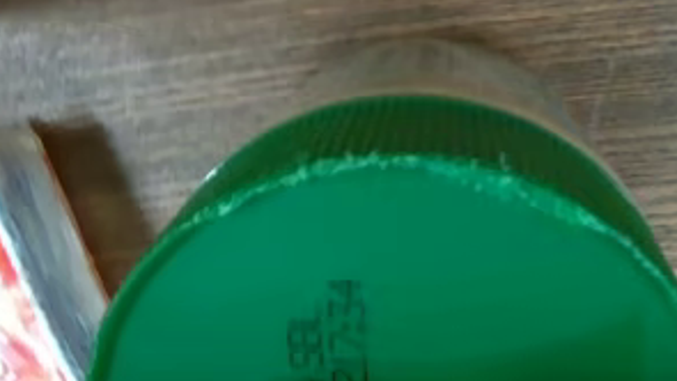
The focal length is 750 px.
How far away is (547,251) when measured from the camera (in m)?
0.069

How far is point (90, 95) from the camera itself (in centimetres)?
15.6

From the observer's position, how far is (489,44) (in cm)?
14.1

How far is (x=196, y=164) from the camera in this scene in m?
0.158

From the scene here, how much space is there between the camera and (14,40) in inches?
6.11

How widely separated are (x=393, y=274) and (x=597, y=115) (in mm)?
87

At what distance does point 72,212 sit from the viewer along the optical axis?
0.163 meters

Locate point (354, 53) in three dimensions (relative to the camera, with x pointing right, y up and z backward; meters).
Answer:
(0.004, 0.026, -0.146)

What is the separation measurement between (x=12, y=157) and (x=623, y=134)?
11.8 centimetres

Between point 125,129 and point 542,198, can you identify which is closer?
point 542,198

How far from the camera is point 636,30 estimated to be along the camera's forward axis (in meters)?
0.136

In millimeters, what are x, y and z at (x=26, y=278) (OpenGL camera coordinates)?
(-57, -16, -144)

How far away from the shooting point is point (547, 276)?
70 mm

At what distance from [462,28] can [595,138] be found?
0.112ft

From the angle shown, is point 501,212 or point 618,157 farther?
point 618,157

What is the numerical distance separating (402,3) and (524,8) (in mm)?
23

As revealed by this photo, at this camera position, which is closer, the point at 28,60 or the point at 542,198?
the point at 542,198

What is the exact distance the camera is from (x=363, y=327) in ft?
0.242

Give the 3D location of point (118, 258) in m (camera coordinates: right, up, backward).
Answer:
(-0.047, -0.015, -0.167)

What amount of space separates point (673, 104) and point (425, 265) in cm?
9.2

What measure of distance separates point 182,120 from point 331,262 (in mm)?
90
